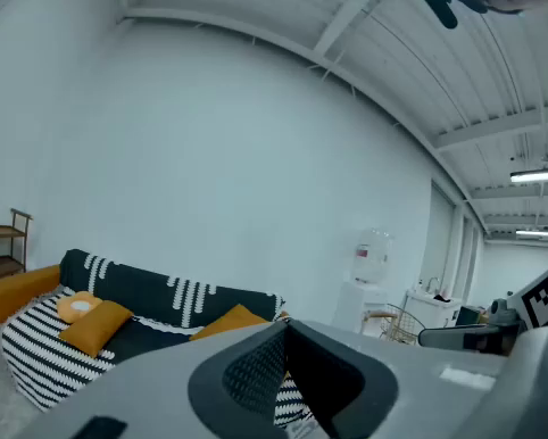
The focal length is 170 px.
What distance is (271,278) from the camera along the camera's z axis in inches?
47.14

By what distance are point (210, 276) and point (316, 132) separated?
142.0 centimetres

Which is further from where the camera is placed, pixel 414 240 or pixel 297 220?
pixel 414 240

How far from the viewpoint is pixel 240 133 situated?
1.208 m

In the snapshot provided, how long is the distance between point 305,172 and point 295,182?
0.130 metres

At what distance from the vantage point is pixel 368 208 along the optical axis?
5.011ft

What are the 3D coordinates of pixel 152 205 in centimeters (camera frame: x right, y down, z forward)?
(-77.7, -10.2, 100.2)

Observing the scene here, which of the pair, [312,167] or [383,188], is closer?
[312,167]

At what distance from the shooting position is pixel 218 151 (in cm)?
115.3

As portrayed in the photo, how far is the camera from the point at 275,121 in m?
1.296

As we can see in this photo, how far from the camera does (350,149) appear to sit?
150.9 centimetres

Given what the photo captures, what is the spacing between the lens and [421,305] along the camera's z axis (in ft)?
4.819

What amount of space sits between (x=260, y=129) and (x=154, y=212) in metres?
0.952

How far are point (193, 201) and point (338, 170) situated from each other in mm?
1185

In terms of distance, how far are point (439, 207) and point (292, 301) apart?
10.652 ft

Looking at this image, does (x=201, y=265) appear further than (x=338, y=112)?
No

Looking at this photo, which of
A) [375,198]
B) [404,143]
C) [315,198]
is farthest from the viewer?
[404,143]

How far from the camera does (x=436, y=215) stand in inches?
91.63

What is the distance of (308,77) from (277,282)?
74.82 inches

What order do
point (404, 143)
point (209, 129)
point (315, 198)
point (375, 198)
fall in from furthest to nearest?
1. point (404, 143)
2. point (375, 198)
3. point (315, 198)
4. point (209, 129)

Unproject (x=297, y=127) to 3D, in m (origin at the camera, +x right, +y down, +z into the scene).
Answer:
(0.183, -0.765, 1.349)

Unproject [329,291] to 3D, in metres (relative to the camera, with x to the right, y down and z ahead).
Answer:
(0.466, 0.614, 1.339)

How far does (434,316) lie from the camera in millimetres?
1276
